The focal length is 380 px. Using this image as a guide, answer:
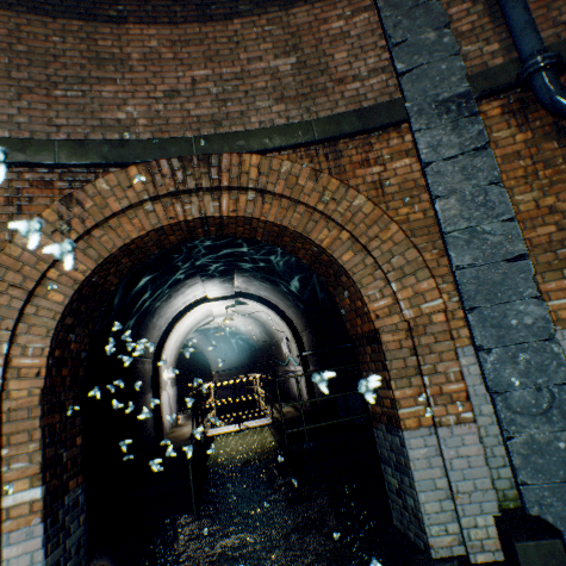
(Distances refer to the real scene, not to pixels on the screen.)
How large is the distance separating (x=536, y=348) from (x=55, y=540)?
4567 mm

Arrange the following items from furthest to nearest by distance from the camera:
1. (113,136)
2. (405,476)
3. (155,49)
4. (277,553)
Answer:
(277,553), (155,49), (113,136), (405,476)

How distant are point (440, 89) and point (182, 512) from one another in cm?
776

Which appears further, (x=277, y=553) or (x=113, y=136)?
(x=277, y=553)

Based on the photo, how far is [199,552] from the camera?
5967 millimetres

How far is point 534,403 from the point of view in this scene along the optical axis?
11.2 feet

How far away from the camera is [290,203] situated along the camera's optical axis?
4.26 m

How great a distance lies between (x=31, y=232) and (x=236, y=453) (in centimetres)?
1321

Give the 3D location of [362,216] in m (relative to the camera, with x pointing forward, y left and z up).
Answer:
(4.02, -0.85, 0.72)

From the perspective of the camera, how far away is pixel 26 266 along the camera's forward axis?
11.6 ft

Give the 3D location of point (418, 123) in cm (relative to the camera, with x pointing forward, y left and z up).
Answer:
(402, -147, 173)

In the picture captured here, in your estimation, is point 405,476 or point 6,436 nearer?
point 6,436

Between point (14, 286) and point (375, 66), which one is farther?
point (375, 66)

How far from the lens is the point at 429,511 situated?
3648 mm

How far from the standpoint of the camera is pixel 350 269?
4.10 m

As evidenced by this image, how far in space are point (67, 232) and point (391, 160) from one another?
137 inches

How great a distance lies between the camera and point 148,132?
4288 millimetres

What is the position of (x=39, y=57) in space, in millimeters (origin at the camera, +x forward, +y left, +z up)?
(4166, 2727, 2536)

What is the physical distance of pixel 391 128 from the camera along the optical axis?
4.28 metres

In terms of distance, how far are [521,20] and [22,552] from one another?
649 cm

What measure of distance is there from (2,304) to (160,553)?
448 centimetres

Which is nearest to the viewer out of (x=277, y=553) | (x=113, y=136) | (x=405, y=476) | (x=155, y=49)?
(x=405, y=476)

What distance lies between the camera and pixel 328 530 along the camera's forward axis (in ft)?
19.3
